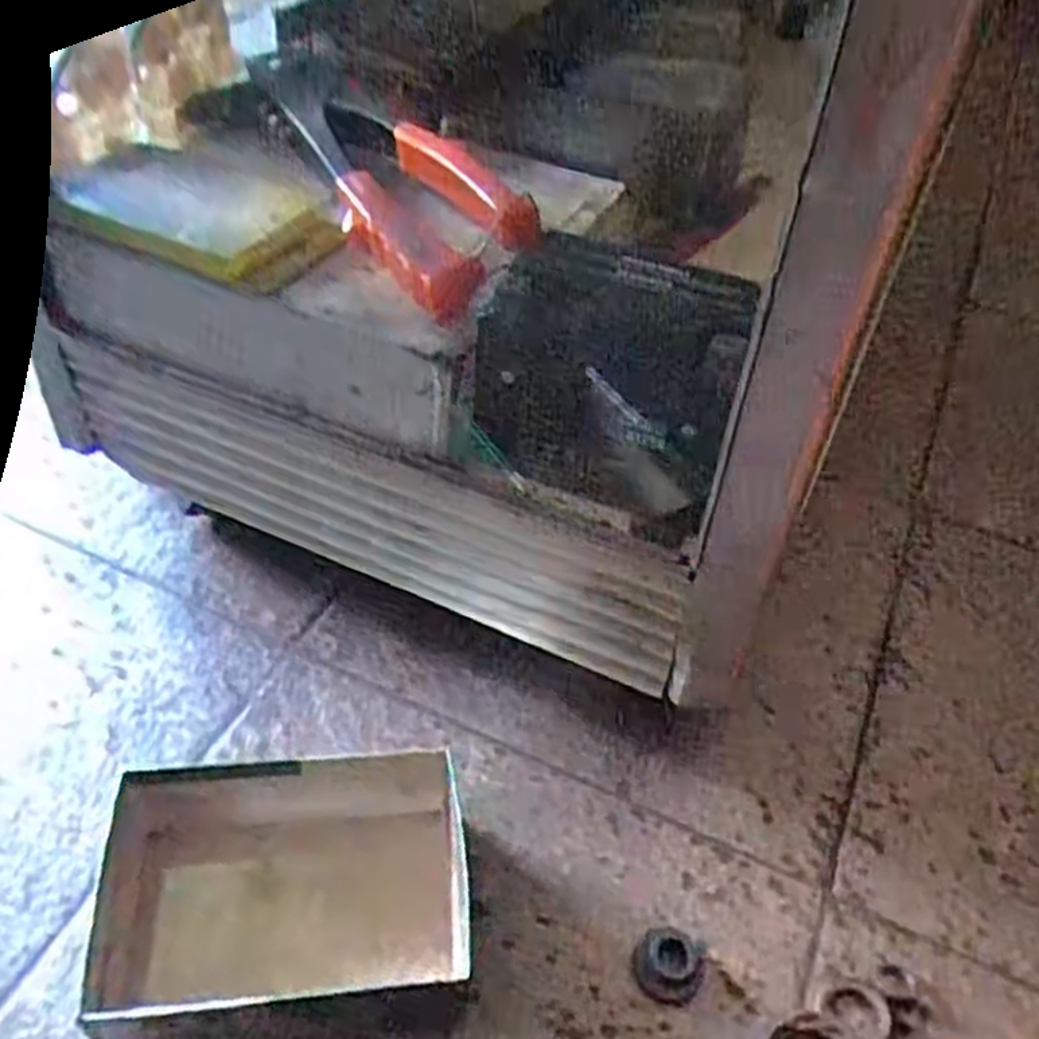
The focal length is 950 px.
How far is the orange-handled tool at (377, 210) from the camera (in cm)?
48.4
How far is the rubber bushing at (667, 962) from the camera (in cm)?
42.0
